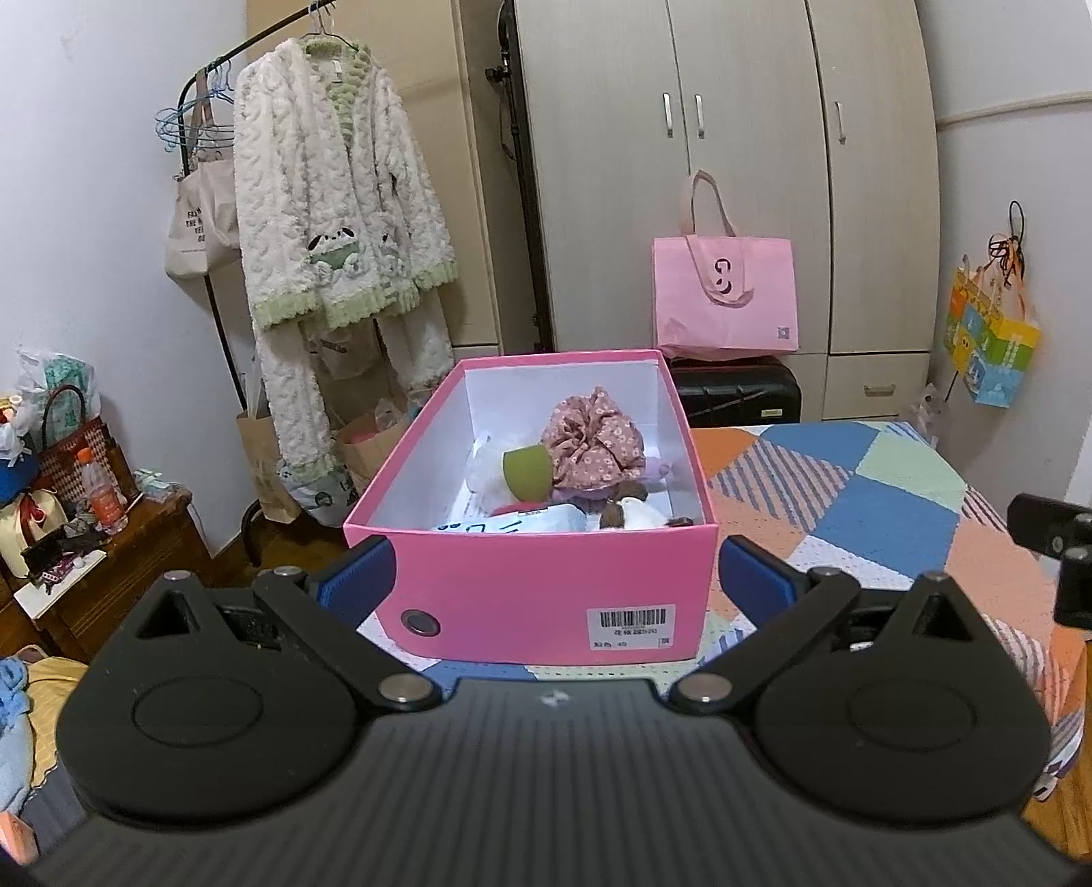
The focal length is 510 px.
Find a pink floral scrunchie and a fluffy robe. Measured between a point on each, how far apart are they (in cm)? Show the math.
Pink floral scrunchie: at (596, 437), depth ~ 42.4 cm
Fluffy robe: at (328, 205), depth ~ 85.7 cm
Offset in the image plane ~ 63.7 cm
Depth offset = 85.7 - 42.4 = 43.3 cm
Straight-line distance = sqrt(offset in the image plane**2 + depth offset**2) = sqrt(63.7**2 + 43.3**2) = 77.0 cm
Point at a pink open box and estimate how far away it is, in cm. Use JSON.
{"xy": [519, 587], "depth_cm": 26.0}
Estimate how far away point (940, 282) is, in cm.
101.8
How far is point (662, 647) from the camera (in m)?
0.277
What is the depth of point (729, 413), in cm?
100.8
